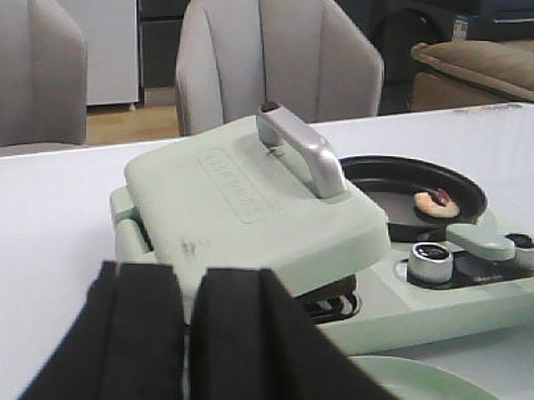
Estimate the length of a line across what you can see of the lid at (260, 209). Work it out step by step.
True size: about 15.9 cm
Edge pixels: (152, 249), (344, 179)
Size in pixels = sqrt((344 - 152)^2 + (249 - 179)^2) = 204 px
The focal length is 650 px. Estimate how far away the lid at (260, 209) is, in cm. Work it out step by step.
Depth = focal length * true size / size in pixels = 650 * 15.9 / 204 = 50.7 cm
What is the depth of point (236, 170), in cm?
57.4
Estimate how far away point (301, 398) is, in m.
0.074
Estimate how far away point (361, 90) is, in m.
1.469
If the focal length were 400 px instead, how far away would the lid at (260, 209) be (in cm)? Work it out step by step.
Depth = focal length * true size / size in pixels = 400 * 15.9 / 204 = 31.2 cm
